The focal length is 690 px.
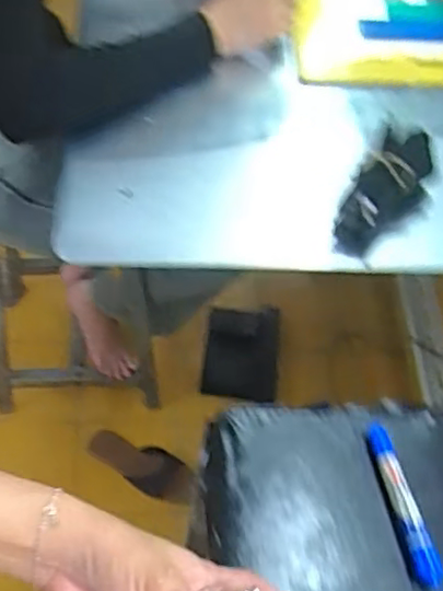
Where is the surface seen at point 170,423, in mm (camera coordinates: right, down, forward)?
(-105, 262, 1403)

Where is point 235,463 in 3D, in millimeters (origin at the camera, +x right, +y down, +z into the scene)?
(12, 142, 578)

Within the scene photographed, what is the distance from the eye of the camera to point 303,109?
0.806 m

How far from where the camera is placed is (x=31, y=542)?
33.9cm

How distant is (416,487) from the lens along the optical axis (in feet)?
1.980

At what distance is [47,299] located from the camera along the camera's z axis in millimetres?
1524

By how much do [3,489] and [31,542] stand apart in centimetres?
3.1

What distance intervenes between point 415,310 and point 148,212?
0.855 m

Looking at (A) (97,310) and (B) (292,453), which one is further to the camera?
(A) (97,310)

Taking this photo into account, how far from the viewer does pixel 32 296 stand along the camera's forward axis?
1.533 metres

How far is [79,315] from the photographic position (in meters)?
1.349

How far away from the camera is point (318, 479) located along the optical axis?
580 mm

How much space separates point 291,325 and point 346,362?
0.477 ft

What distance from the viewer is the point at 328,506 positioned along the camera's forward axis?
0.569m

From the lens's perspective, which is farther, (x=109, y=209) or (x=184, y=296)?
(x=184, y=296)

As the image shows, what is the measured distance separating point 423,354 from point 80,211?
97.9 cm

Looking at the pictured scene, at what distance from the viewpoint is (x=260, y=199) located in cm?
82.5

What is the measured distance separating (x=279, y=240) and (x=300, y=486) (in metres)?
0.348

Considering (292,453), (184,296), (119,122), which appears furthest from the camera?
(184,296)

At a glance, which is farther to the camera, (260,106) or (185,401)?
(185,401)

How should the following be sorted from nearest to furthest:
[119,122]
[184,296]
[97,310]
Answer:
[119,122]
[184,296]
[97,310]

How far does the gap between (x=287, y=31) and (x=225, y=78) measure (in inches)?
3.42

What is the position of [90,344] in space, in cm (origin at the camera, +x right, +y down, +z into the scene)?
(-25.8, 9.5, 134.8)
